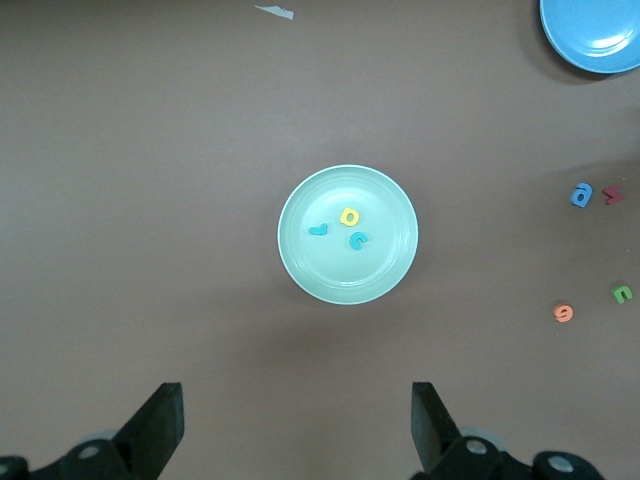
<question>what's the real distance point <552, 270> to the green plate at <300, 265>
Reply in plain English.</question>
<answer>Taking depth into account, point <552, 270> and the green plate at <300, 265> are 38.3 cm apart.</answer>
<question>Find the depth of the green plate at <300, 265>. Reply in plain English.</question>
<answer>The distance between the lens and the green plate at <300, 265> is 55.9 cm.</answer>
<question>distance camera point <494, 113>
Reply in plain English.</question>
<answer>The camera sees point <494, 113> at a depth of 55.4 cm.</answer>
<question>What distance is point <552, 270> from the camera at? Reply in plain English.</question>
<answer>The depth of point <552, 270> is 58.6 cm.</answer>
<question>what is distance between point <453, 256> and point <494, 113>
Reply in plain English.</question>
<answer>The straight-line distance between point <453, 256> and point <494, 113> is 21.4 cm.</answer>
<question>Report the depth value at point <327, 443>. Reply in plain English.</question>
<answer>The depth of point <327, 443> is 60.8 cm.</answer>
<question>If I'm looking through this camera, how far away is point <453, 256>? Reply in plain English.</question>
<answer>By my estimate, point <453, 256> is 57.9 cm from the camera.</answer>
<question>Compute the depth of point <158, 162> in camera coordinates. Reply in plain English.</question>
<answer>Point <158, 162> sits 54.8 cm from the camera.</answer>
